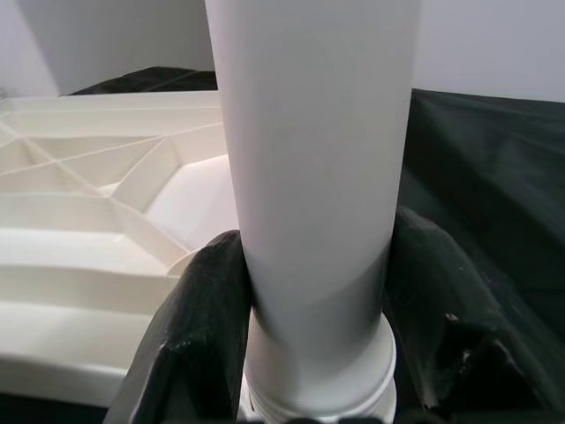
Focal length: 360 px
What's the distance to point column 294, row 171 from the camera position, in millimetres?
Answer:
around 64 millimetres
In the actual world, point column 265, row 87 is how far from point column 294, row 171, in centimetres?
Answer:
around 1.5 centimetres
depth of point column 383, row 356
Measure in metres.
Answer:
around 0.093 metres
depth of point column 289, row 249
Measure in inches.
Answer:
around 2.8 inches
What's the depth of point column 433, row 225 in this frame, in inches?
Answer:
around 3.1 inches
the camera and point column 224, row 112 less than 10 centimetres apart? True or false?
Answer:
true
